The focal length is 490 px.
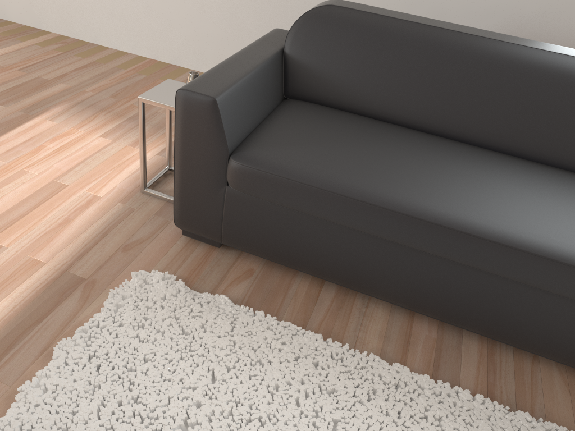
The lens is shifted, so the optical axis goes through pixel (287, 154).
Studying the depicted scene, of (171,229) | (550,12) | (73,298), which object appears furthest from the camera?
(550,12)

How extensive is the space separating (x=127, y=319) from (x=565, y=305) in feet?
4.45

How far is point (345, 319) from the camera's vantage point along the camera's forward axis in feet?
5.66

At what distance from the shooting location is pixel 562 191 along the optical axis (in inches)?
67.9

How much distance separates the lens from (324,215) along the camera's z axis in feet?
5.34

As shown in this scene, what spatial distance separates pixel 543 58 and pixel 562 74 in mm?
94

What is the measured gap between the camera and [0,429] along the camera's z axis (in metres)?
1.25

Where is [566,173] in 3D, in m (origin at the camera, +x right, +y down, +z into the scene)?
(1.04, 0.07, 1.84)

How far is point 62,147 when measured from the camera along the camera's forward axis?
2432 mm

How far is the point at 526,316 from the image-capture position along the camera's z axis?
5.13 ft

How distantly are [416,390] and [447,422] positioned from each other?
11 cm

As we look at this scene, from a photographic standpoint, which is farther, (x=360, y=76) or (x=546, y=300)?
(x=360, y=76)

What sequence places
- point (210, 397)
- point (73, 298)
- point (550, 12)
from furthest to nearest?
point (550, 12) > point (73, 298) > point (210, 397)

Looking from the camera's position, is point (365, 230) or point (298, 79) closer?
point (365, 230)

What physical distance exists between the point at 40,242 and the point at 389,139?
1.38 m

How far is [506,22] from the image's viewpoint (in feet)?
8.82

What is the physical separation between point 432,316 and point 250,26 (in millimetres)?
2179

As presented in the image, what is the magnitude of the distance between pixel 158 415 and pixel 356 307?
765 mm

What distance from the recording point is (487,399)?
148cm

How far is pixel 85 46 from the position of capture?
11.9ft

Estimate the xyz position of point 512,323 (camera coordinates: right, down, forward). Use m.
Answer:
(0.73, 0.55, 1.59)

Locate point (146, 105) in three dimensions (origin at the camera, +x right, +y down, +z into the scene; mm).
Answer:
(-837, -293, 2939)

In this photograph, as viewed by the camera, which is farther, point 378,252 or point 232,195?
point 232,195
